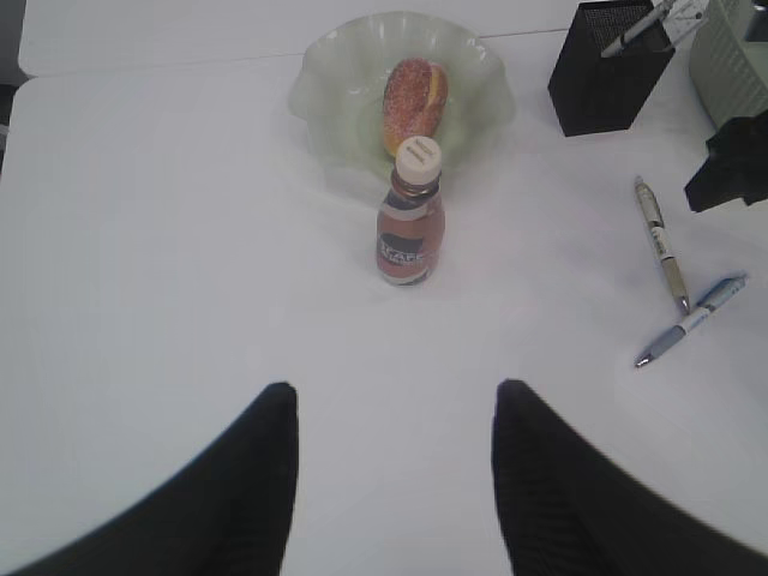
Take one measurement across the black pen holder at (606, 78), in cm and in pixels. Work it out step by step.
Physical span ≈ 9.5 cm
Opposite edges: (562, 50), (653, 86)
Span in the image = √((653 − 562)² + (86 − 50)²) = 98 px
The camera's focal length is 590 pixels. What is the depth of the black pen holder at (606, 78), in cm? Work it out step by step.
Depth = focal length × physical span / span in the image = 590 × 9.5 / 98 = 57.2 cm
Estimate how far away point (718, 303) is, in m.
0.536
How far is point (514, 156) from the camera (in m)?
0.615
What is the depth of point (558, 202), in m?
0.591
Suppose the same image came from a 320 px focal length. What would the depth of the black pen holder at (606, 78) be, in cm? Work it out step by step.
Depth = focal length × physical span / span in the image = 320 × 9.5 / 98 = 31.0 cm
